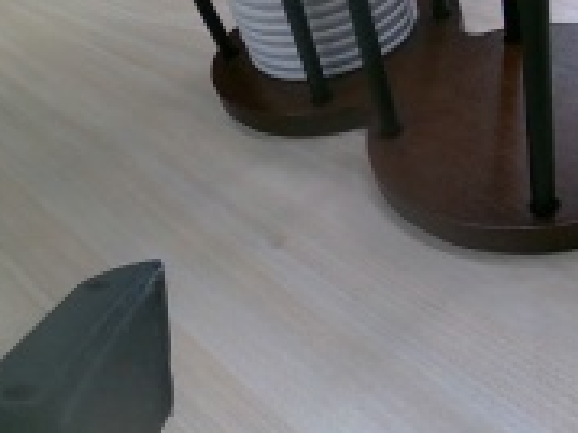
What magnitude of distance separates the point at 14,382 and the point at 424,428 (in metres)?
0.120

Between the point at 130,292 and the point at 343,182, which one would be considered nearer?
the point at 130,292

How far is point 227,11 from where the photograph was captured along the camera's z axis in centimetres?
37.2

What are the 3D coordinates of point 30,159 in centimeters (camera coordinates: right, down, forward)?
(-11.2, -2.4, 31.9)

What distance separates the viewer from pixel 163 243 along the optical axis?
0.820 feet

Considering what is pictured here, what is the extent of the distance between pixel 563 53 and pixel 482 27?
5.5cm

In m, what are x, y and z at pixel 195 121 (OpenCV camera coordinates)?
(-0.039, -0.040, 0.303)

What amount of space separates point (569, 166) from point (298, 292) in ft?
0.292

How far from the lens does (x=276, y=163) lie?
0.265m

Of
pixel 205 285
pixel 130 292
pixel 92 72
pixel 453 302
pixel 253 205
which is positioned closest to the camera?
pixel 130 292

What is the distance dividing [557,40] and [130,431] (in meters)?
0.219

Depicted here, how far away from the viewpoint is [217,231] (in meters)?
0.246

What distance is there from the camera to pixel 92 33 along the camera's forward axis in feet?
1.316

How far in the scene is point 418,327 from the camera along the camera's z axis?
0.190 metres

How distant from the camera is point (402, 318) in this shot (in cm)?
19.5

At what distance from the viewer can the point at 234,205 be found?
0.254 meters

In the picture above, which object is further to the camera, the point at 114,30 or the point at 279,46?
the point at 114,30

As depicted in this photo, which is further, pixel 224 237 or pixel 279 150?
pixel 279 150

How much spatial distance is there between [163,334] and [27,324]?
0.530ft

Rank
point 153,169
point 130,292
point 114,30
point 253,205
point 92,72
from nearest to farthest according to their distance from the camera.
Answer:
1. point 130,292
2. point 253,205
3. point 153,169
4. point 92,72
5. point 114,30

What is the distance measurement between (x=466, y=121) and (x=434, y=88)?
24 mm

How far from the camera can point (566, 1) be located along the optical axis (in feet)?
0.939

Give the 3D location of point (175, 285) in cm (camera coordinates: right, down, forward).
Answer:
(-3.6, 2.3, 23.2)
